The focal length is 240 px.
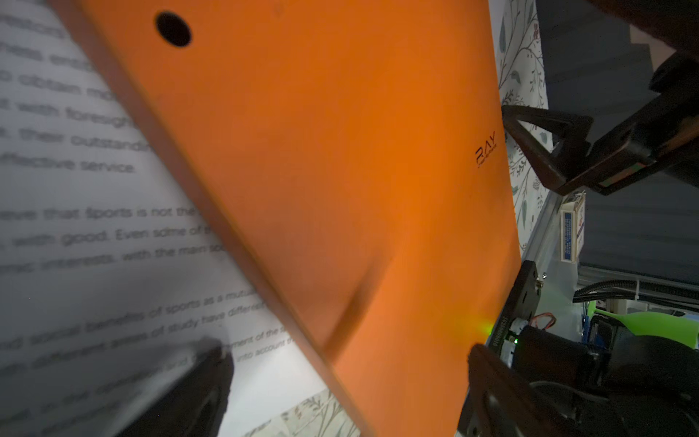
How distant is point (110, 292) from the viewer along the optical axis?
0.074m

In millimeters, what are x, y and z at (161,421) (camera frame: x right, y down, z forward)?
(-47, 48, 61)

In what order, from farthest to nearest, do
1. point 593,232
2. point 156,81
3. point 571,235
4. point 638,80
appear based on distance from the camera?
point 593,232
point 571,235
point 638,80
point 156,81

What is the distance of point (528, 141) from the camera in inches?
8.36

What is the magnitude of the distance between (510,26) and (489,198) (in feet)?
0.502

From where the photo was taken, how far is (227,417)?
0.098 meters

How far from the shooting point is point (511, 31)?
228 millimetres

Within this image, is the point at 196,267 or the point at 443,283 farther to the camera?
the point at 443,283

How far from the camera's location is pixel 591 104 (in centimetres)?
33.8

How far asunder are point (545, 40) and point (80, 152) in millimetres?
466

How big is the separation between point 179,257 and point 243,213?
0.029m

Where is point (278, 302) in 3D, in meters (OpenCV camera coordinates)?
(-0.028, 0.030, 0.095)

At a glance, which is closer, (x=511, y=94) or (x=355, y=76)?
(x=355, y=76)

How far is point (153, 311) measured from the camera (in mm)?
81

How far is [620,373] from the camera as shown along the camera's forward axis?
0.187 m

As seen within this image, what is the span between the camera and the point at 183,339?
0.087 metres

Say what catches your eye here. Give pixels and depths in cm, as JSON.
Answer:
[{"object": "files", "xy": [94, 227], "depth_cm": 7.1}, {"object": "folder", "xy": [340, 170], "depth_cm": 10.3}, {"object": "small dark logo", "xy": [485, 149], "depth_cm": 20.1}]

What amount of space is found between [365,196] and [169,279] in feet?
0.265
